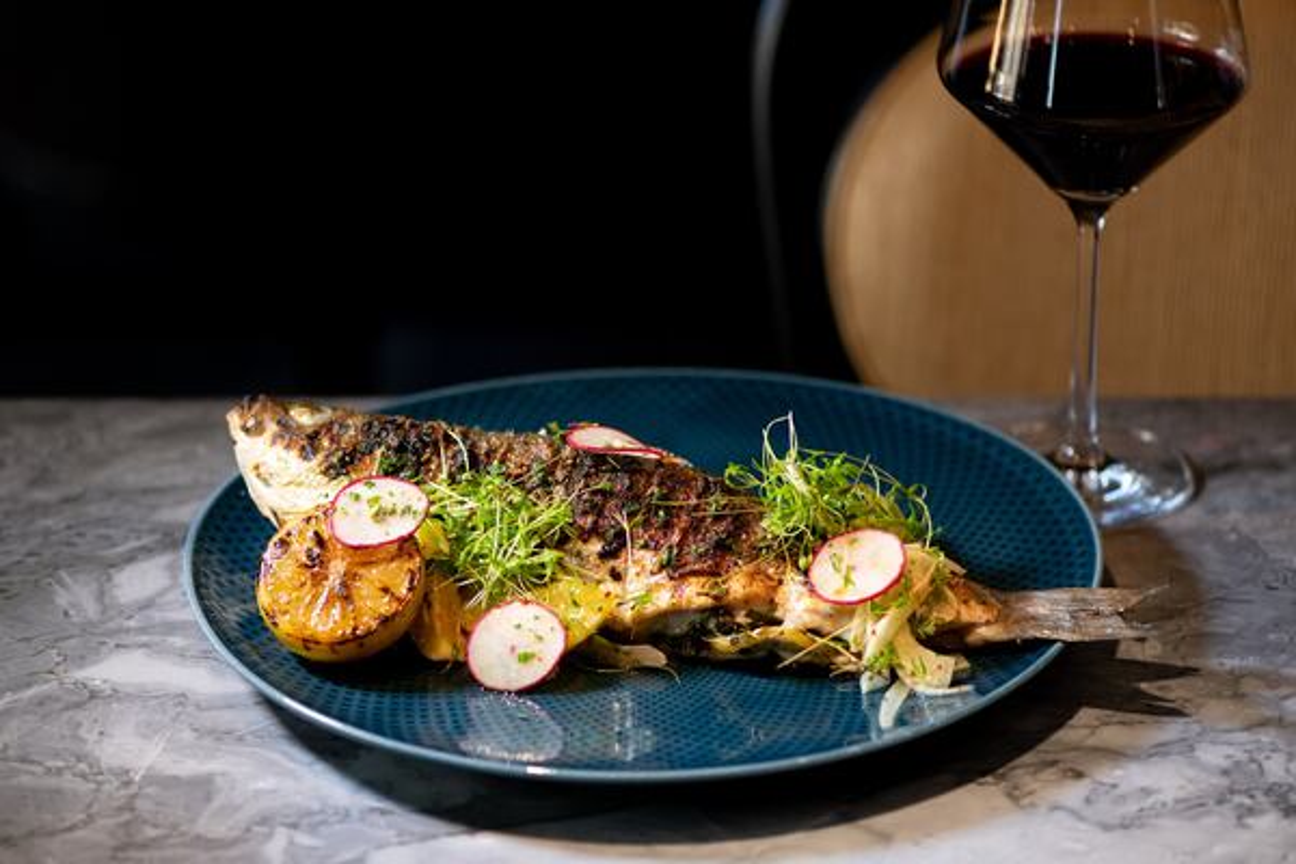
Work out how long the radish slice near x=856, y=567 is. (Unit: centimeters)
Judging from the image, the radish slice near x=856, y=567 is about 3.1 cm long.
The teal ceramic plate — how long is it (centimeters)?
Measured along its longest side, the teal ceramic plate is about 26.1 cm.
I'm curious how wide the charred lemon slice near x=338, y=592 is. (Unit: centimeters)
The charred lemon slice near x=338, y=592 is approximately 4.9 cm in width.
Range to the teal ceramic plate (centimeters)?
Looking through the camera, the teal ceramic plate is about 74.3 cm away.
